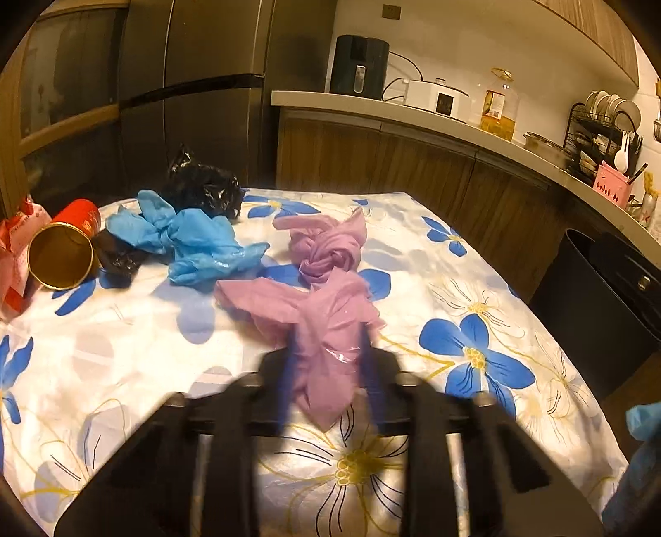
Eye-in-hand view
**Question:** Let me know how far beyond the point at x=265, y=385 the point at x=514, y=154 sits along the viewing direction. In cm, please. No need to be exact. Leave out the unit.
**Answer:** 46

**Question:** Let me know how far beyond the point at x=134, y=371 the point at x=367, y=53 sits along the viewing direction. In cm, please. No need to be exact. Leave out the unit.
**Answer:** 62

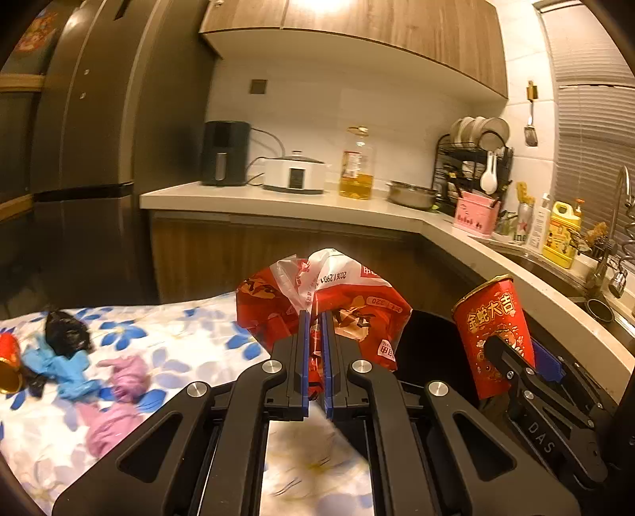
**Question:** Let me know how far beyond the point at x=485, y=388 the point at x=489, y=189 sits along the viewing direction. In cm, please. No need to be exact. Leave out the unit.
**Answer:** 69

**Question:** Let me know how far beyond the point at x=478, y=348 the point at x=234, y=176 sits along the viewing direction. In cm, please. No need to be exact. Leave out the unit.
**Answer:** 84

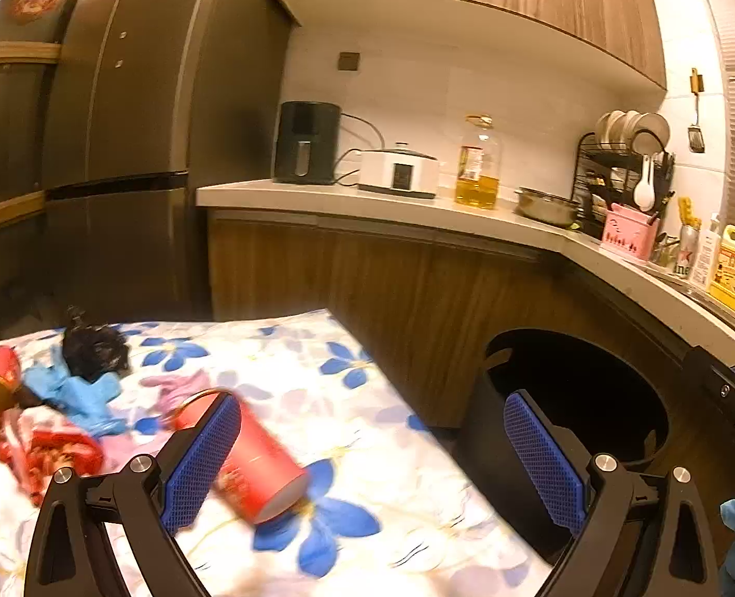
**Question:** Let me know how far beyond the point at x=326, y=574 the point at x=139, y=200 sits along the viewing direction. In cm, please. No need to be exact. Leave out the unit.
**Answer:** 50

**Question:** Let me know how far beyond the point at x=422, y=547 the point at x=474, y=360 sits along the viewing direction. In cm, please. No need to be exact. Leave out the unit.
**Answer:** 72

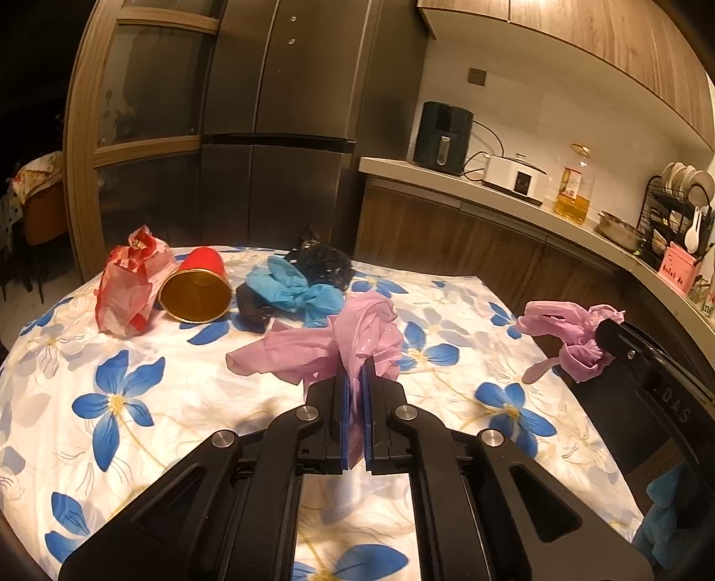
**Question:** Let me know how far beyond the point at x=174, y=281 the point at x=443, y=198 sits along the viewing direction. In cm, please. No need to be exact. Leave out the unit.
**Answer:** 54

